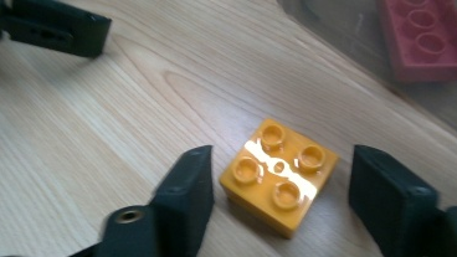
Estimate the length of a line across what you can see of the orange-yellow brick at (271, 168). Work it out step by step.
Actual size ≈ 2.7 cm
Edges: (241, 149), (314, 197)
Apparent size = √((314 - 241)² + (197 - 149)²) = 87 px
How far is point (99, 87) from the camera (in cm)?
14.3
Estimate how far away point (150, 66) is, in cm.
14.8
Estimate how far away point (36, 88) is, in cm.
14.6
